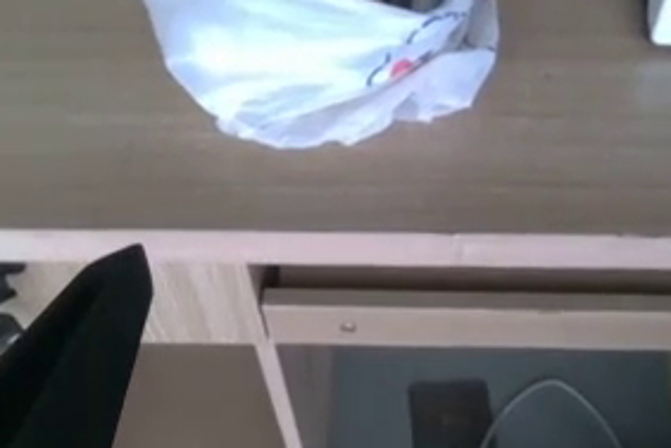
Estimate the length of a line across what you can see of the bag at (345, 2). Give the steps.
Real size ≈ 19.7 cm
Edge pixels: (146, 2), (496, 2)
Size in pixels = 496 - 146 = 350 px
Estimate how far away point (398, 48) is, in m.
0.40
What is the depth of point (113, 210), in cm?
41.7
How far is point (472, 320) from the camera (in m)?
0.50
